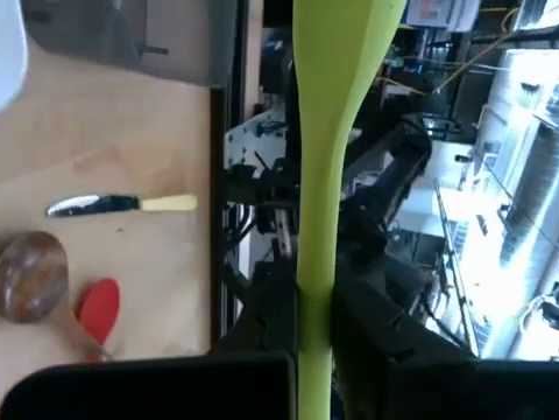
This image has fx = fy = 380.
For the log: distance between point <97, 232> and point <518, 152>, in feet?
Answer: The distance is about 13.8 feet.
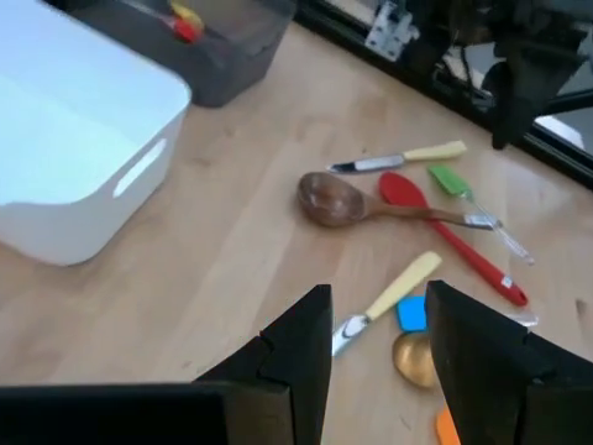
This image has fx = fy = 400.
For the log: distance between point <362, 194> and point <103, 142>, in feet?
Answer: The distance is about 0.8 feet.
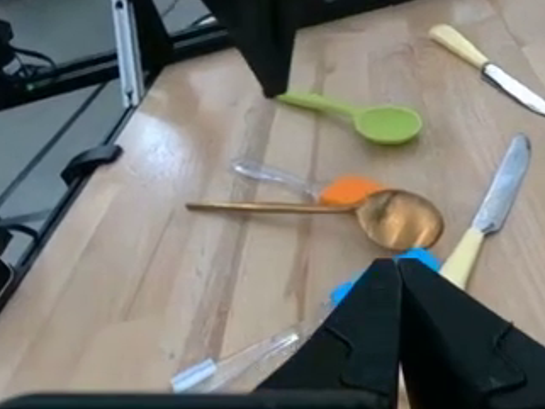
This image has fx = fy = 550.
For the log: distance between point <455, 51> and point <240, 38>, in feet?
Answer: The distance is about 0.9 feet.
